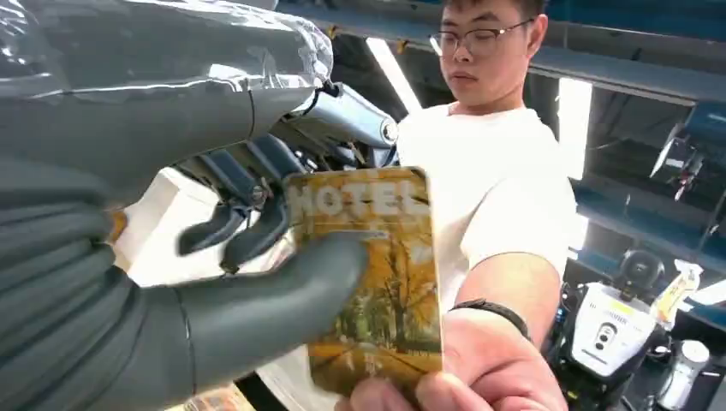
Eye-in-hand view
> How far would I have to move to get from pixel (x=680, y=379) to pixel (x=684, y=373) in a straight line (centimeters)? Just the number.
3.1
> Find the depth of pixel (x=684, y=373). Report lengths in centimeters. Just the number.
151.9
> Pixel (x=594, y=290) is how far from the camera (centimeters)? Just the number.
175.2
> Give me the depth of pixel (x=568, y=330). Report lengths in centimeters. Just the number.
176.1
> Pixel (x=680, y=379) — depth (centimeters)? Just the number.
151.7
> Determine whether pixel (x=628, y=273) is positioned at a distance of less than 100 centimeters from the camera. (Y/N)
N
